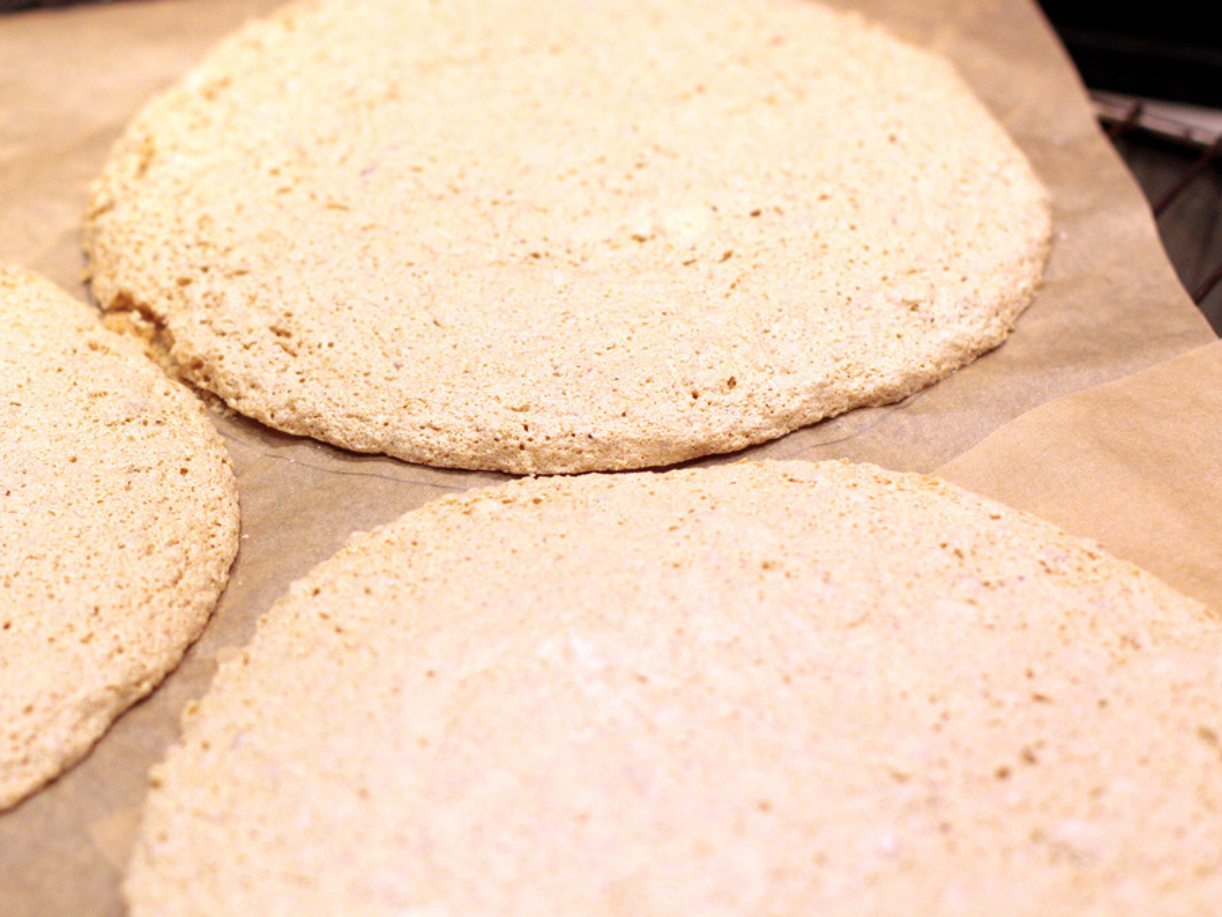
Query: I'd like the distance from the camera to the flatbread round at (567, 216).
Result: around 40.6 cm
